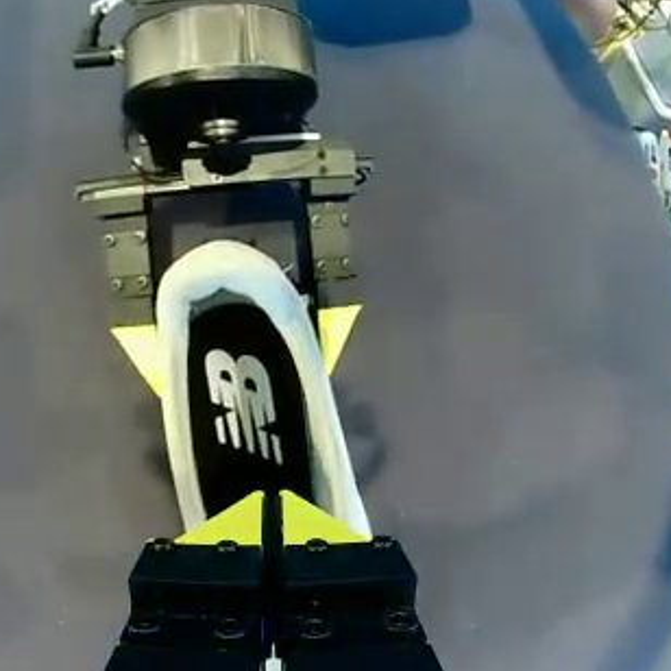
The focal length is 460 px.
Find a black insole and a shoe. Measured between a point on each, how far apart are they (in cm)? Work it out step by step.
Black insole: at (242, 377), depth ≈ 21.8 cm
Shoe: at (251, 421), depth ≈ 21.7 cm
Difference across the image ≈ 2.1 cm
Depth difference = 21.8 - 21.7 = 0.1 cm
Distance = sqrt(difference across the image^2 + depth difference^2) = sqrt(2.1^2 + 0.1^2) = 2.1 cm
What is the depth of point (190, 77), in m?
0.12
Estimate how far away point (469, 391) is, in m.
0.26
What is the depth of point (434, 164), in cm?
28.4
